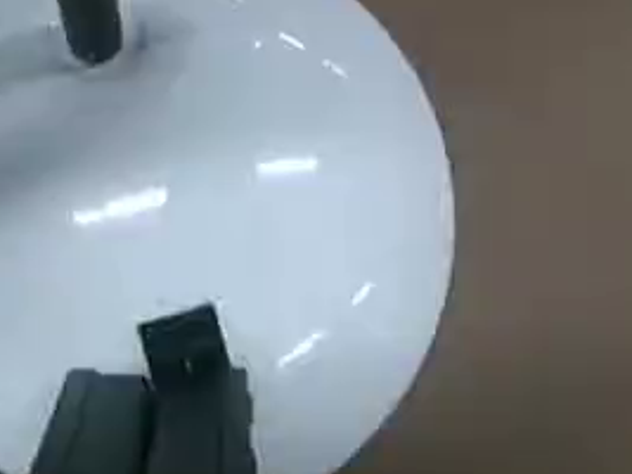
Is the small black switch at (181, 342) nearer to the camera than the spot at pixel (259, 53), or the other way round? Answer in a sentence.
The small black switch at (181, 342) is in front.

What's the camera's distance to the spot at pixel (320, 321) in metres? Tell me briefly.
About 0.200 m.

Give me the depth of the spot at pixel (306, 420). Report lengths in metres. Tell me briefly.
Approximately 0.197 m.

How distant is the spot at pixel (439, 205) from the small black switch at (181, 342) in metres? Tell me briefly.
Around 0.071 m.

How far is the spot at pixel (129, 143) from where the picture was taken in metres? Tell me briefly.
0.197 m or so.

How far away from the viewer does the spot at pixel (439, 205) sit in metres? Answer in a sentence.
The depth is 0.210 m.

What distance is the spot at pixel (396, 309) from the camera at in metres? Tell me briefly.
0.204 m, roughly.

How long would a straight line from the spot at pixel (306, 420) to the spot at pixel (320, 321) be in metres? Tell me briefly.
Just about 0.021 m.

